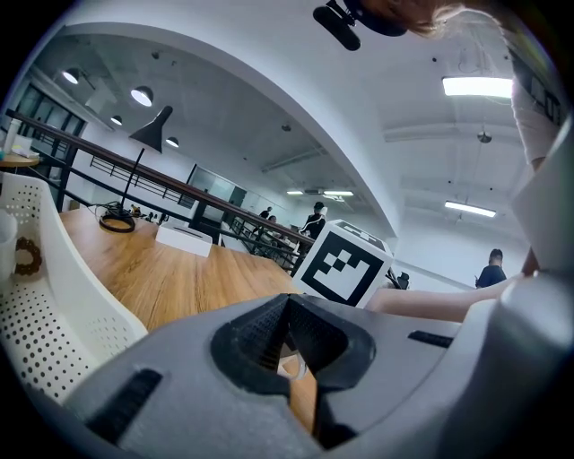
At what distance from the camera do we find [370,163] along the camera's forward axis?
6.323 ft

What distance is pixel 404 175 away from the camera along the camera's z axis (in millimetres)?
2665

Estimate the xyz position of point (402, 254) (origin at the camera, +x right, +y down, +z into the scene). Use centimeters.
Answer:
(350.6, 80.3, 330.8)

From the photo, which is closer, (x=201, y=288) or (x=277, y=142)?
(x=201, y=288)

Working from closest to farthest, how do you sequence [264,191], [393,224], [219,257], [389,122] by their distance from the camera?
[219,257], [389,122], [393,224], [264,191]

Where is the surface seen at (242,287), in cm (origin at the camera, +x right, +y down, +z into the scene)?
(-13.9, 19.1, 40.1)

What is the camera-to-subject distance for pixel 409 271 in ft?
9.946

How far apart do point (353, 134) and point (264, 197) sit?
5.018 metres

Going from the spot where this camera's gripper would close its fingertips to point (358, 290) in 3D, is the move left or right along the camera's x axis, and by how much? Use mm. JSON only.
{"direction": "right", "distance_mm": 47}

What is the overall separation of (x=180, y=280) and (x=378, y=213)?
3420mm

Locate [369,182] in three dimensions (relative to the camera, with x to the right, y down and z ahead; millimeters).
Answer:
(1383, -750, 1964)

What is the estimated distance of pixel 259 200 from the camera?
20.085ft

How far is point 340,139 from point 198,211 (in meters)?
1.712

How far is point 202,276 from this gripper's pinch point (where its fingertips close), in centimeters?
36.1

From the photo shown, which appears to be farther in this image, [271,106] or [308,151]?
[308,151]

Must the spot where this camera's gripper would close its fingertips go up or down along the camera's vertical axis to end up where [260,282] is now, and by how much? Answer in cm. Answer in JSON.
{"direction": "down", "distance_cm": 15.8}

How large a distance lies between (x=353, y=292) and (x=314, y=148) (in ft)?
13.452

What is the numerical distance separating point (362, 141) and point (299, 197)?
470.8 centimetres

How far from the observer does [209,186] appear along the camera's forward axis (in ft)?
18.569

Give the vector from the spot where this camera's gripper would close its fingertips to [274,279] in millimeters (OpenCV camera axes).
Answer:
(-59, 180, 475)

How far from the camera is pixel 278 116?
2717mm

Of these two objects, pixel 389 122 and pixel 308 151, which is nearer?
pixel 389 122

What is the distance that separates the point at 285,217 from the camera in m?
6.542

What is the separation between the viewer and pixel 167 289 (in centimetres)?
22.5

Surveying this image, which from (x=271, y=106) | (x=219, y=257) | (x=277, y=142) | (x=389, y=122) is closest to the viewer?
(x=219, y=257)

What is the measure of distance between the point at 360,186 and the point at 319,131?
1226mm

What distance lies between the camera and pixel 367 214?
4.579 m
